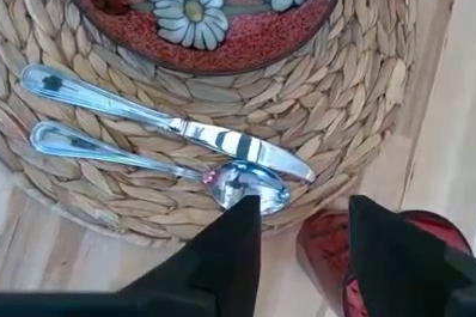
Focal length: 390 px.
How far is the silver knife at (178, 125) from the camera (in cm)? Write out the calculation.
Real span ≈ 21.4 cm
Edges: (22, 73), (311, 170)
Apparent span = √((311 - 22)² + (170 - 73)²) = 305 px
Depth = focal length × real span / apparent span = 390 × 21.4 / 305 = 27.4 cm
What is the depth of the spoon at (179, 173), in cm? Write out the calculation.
Real span ≈ 17.8 cm
Edges: (32, 143), (290, 196)
Apparent span = √((290 - 32)² + (196 - 143)²) = 263 px
Depth = focal length × real span / apparent span = 390 × 17.8 / 263 = 26.4 cm
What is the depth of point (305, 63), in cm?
31.0
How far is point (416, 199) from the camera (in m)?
0.344
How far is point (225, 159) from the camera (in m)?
0.290
